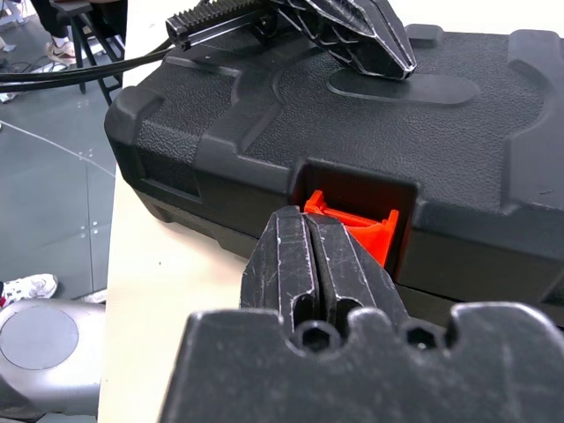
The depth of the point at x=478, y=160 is 4 inches.
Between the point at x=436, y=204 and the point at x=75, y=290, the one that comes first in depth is the point at x=436, y=204.
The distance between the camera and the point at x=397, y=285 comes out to 5 inches.
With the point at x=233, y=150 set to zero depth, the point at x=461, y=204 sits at -1 inch.
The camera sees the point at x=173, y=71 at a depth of 7 inches.
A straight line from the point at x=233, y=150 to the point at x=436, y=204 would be 3 inches long.
